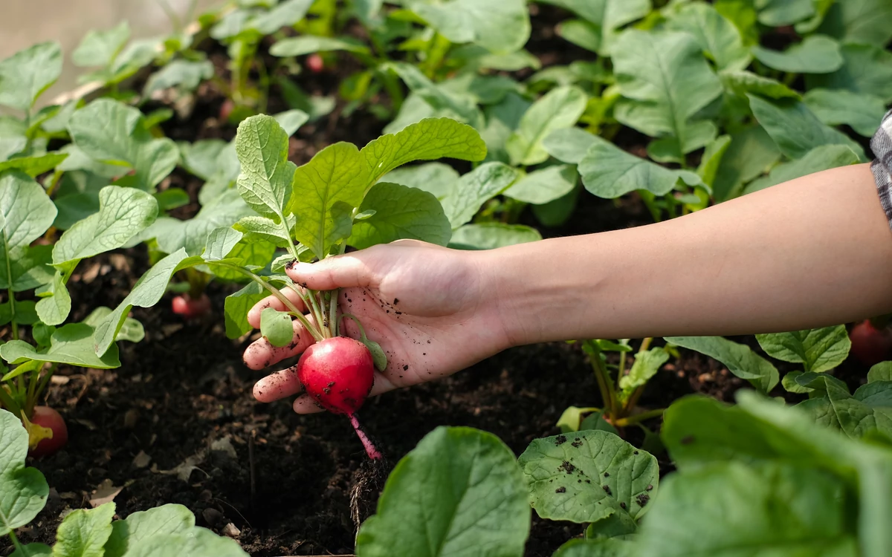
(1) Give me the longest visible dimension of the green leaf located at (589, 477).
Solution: 3.5 inches
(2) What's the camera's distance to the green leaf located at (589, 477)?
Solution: 27.8 inches
